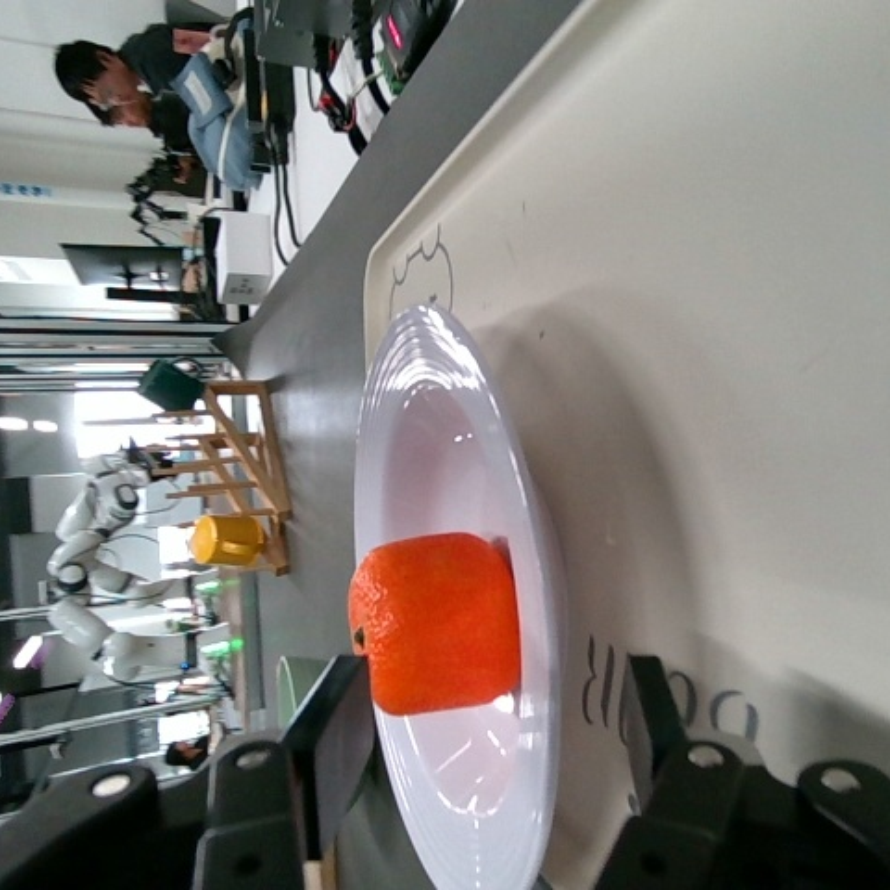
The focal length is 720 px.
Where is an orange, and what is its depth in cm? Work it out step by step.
Position in the image: (434, 622)
Edge pixels: (423, 536), (447, 708)
Size in the image = √((447 - 423)² + (708 - 536)²) = 174 px
Actual size ≈ 6.1 cm
Depth = focal length · actual size / size in the image = 720 · 6.1 / 174 = 25.2 cm
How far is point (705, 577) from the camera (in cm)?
17.6
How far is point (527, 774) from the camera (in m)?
0.201
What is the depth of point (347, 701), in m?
0.141
